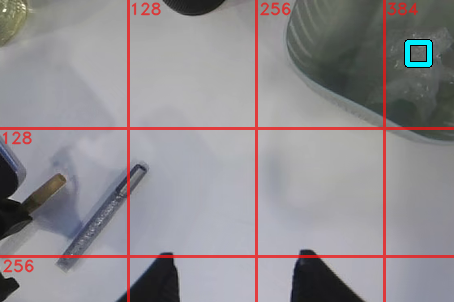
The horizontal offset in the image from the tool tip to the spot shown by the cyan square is 141 mm right.
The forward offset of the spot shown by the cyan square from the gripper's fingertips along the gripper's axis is 204 mm.
